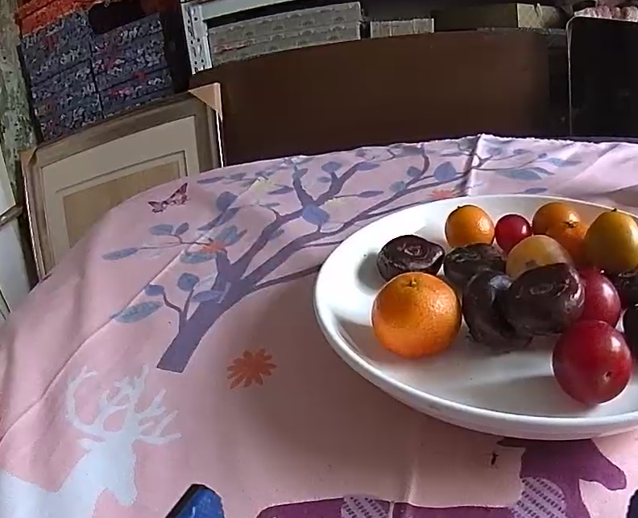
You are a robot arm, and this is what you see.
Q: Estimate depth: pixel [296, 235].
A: 0.45m
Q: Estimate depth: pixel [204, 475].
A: 0.22m
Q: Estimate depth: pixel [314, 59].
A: 1.18m
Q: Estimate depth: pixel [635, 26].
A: 0.92m
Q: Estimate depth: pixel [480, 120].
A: 1.15m
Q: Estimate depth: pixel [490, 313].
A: 0.24m
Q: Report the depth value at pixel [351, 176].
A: 0.57m
